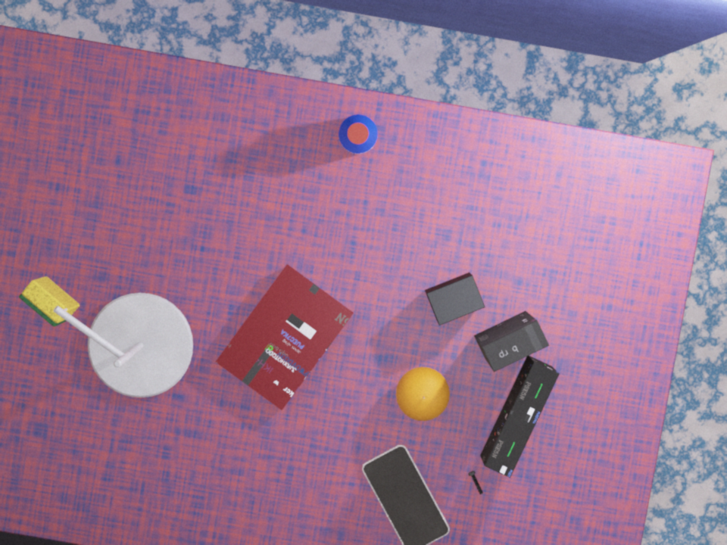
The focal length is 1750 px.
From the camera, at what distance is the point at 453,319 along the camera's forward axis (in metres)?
2.519

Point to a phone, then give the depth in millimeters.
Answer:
[405,497], 2601 millimeters

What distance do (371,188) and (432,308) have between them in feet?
0.678

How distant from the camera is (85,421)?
260.1 centimetres

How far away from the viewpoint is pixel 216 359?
101.15 inches

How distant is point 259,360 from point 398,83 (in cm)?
107.3

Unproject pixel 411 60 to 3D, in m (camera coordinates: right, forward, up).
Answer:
(0.096, 3.488, 0.421)

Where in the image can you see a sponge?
[48,300]

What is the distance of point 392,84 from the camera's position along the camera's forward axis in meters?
3.490

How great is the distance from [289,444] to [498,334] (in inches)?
14.50

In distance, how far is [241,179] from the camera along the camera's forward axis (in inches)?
101.61

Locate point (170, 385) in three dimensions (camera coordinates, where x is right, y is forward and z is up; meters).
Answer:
(-0.285, 2.584, -0.167)

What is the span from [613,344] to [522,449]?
0.223 metres

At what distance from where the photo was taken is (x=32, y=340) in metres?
2.594

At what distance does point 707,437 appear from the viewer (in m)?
3.533

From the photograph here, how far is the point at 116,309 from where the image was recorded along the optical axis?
2577mm
